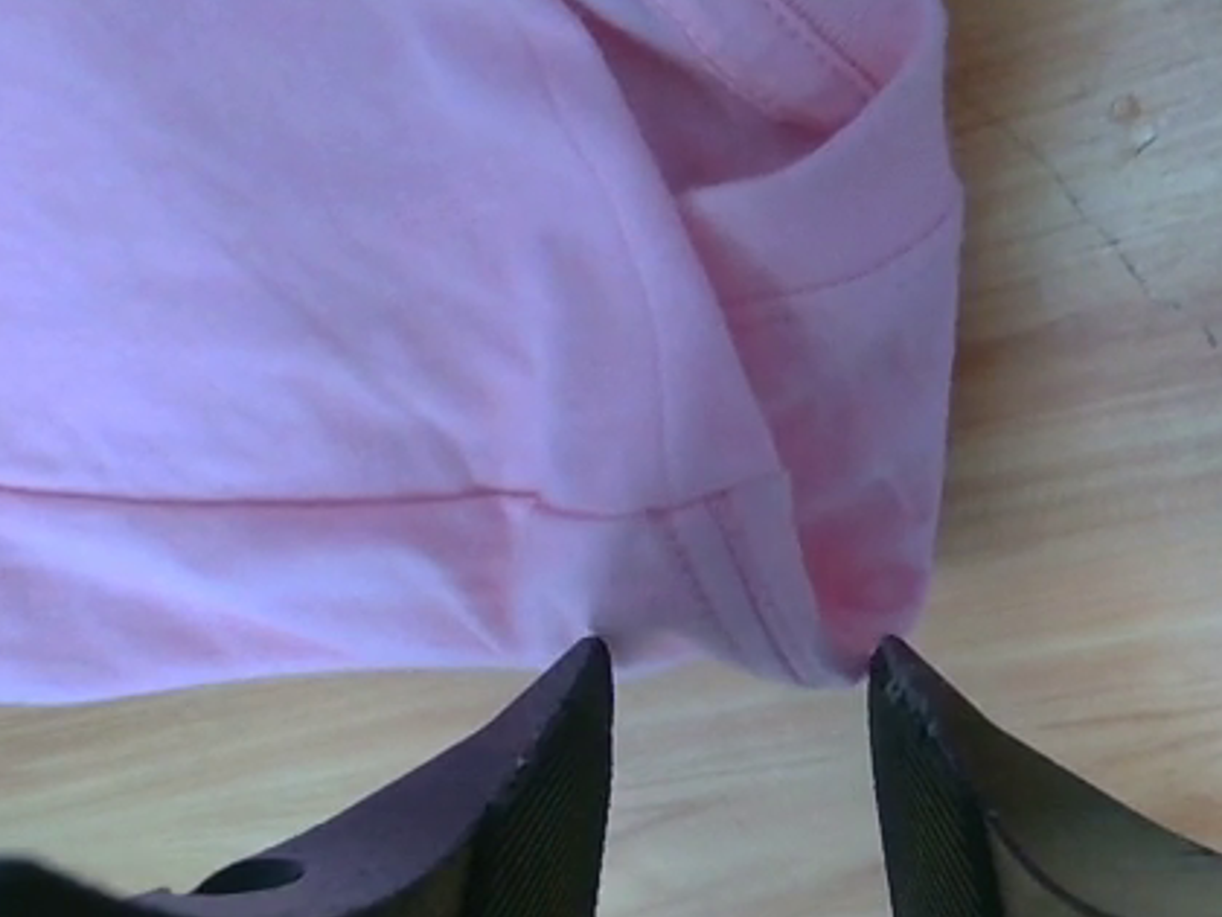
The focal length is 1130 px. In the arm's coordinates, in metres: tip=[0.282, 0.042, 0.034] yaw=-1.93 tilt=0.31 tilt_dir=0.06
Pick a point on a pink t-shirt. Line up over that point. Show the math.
Pink t-shirt: pixel (359, 260)
Where the gripper would land: (747, 638)
Gap right in the image ~ -0.049 m
Gap up in the image ~ 0.049 m
Image right, in the arm's axes = (cos(yaw), sin(yaw)) = (cos(-1.93), sin(-1.93)) = (-0.352, -0.936)
Image up, in the arm's axes = (-sin(yaw), cos(yaw)) = (0.936, -0.352)
Move = gap right * image right + gap up * image up = -0.049 * (-0.352, -0.936) + 0.049 * (0.936, -0.352) = (0.063, 0.029) m
New position = tip + move = (0.282, 0.042) + (0.063, 0.029) = (0.345, 0.071) m
Distance to move = sqrt(0.063**2 + 0.029**2) = 0.069 m
Lined up already (within 0.02 m)? 0.069 >= 0.02, so no
